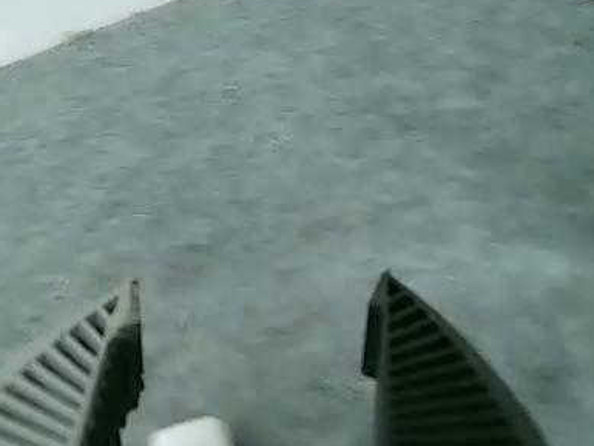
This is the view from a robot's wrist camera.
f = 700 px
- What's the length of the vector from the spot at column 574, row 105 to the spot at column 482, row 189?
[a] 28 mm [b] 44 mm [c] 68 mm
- c
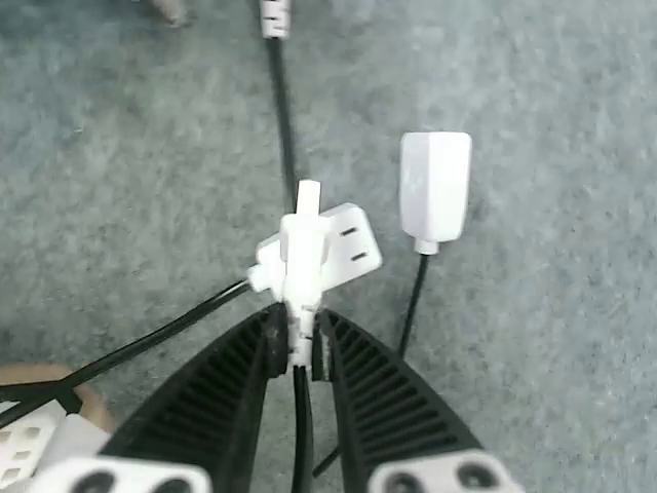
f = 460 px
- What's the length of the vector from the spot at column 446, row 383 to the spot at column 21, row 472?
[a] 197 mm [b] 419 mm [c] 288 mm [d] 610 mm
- a
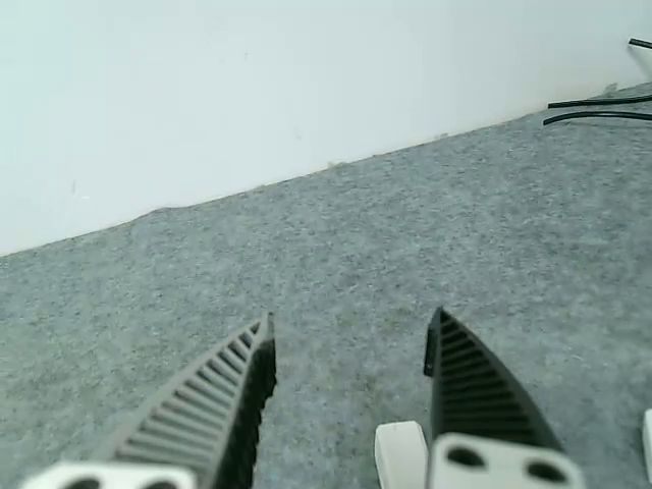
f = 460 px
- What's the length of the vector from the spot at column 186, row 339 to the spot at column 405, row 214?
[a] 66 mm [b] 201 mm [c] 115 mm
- b
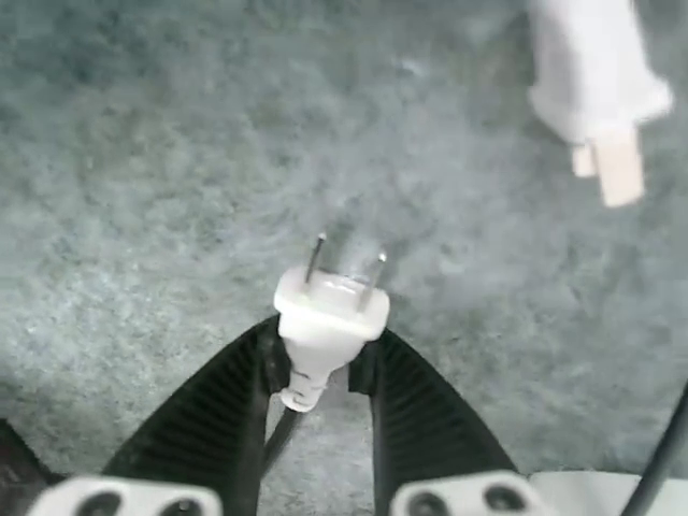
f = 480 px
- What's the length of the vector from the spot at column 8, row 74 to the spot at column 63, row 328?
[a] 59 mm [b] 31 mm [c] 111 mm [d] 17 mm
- a
